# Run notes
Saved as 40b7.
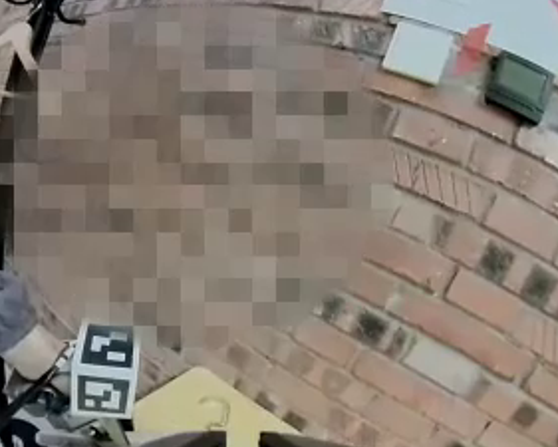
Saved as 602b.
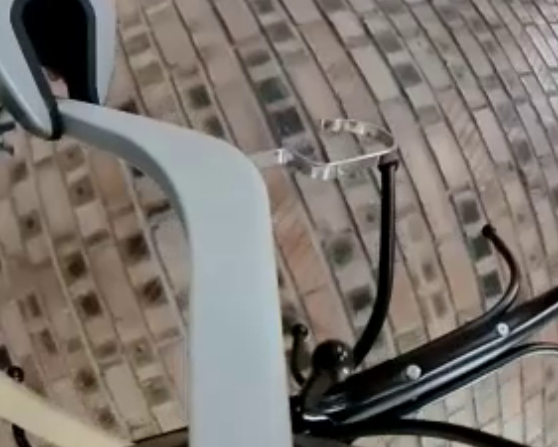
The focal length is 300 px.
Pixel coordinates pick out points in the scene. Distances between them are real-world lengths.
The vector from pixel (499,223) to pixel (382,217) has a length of 14.0 inches.
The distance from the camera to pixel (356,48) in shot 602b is 20.4 inches.
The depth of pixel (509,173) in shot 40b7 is 15.5 inches.
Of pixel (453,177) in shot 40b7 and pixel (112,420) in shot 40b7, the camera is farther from pixel (453,177) in shot 40b7.
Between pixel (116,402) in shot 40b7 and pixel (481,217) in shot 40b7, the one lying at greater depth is pixel (481,217) in shot 40b7.
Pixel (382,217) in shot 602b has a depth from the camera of 11.2 inches.
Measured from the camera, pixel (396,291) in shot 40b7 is 17.8 inches away.
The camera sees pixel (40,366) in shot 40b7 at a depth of 9.4 inches.
